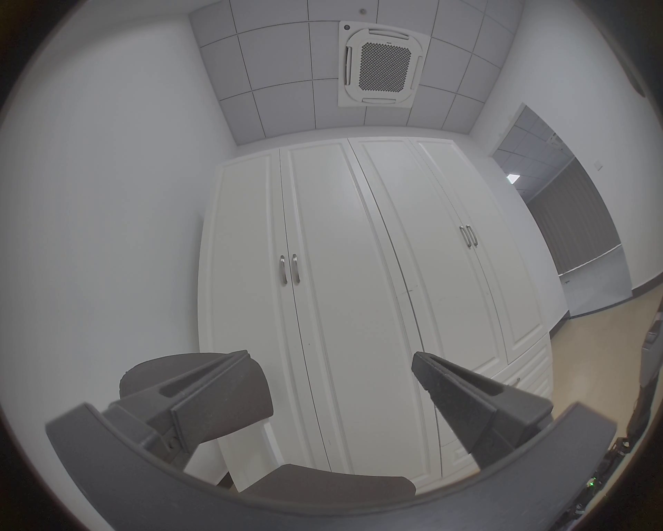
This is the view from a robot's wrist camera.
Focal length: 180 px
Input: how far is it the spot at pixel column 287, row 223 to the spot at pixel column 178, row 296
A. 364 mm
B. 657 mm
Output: B
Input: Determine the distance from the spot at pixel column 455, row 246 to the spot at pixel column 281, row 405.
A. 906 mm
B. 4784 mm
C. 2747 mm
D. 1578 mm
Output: A
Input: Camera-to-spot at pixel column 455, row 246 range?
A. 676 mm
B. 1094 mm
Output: A
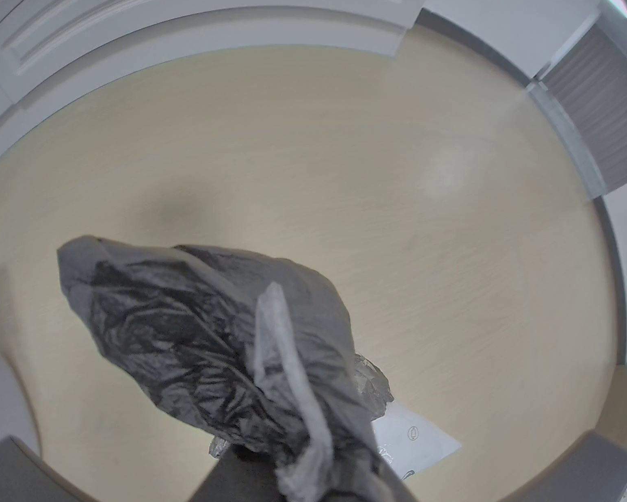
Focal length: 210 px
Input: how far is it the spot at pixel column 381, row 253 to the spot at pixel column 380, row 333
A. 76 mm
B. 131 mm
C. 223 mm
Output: A
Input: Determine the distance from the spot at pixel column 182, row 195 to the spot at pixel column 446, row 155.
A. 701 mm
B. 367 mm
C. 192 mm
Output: B
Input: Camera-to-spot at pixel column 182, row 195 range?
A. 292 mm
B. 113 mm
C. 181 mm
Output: C
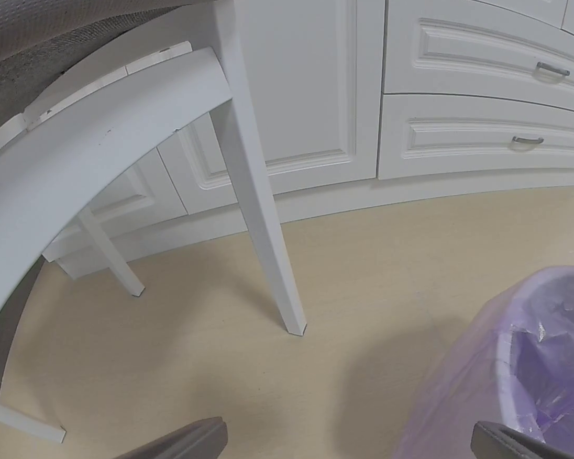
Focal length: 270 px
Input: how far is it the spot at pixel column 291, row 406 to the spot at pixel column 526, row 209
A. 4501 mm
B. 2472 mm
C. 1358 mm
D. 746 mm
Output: D
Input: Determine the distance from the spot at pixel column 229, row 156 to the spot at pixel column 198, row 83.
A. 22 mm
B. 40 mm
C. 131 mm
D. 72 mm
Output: D
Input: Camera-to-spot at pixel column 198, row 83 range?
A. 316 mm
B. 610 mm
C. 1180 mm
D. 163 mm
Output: D
